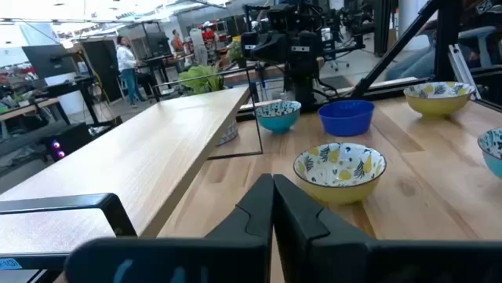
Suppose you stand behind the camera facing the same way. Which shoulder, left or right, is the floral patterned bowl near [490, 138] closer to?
right
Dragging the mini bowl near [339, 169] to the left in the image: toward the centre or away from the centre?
toward the centre
